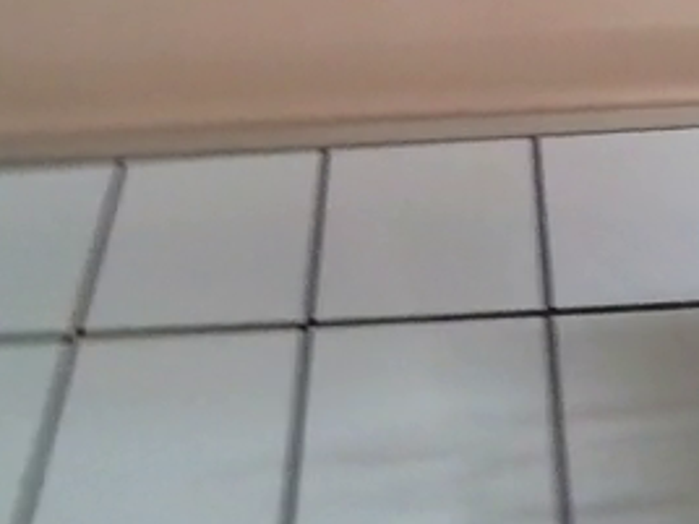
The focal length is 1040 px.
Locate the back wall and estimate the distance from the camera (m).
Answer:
[502,9], 0.458 m

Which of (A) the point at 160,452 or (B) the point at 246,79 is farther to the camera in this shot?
(B) the point at 246,79

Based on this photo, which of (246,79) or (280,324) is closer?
(280,324)

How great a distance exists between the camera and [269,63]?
49.6 centimetres

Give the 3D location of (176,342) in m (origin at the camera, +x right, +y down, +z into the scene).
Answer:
(-0.070, 0.032, 0.444)

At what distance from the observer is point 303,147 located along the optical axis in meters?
0.500

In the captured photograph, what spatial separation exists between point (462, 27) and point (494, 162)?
6.5 centimetres

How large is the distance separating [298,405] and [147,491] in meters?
0.063

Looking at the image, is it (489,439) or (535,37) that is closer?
(489,439)

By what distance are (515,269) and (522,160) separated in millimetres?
62

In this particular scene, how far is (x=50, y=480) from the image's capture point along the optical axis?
415 mm

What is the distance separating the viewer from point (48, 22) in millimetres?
488

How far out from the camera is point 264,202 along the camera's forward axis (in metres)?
0.482

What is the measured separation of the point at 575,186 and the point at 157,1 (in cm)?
20.8

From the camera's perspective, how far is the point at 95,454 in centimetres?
41.9

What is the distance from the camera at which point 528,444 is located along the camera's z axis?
389 millimetres

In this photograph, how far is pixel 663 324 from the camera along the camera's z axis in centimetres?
40.9

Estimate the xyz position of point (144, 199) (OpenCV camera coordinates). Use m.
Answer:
(-0.094, -0.030, 0.496)
